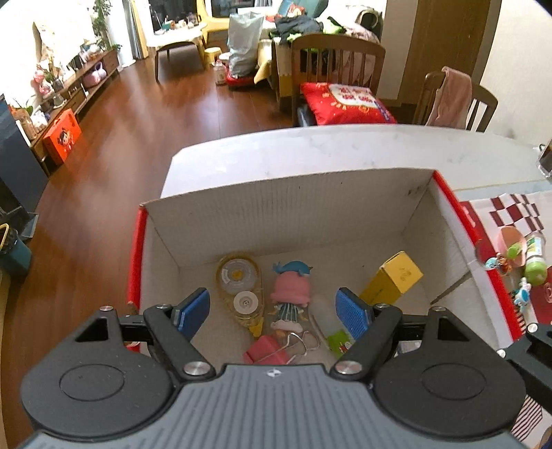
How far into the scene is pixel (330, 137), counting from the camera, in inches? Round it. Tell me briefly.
The distance between the lens and pixel (330, 137) is 17 in.
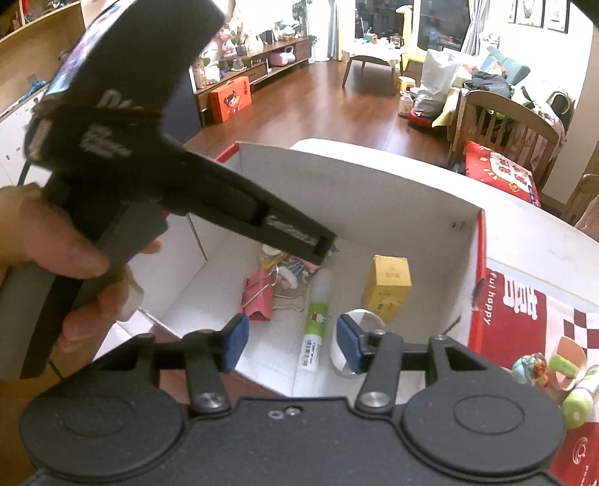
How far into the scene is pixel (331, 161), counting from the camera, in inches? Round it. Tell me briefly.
The distance between the lens and pixel (331, 161) is 11 in.
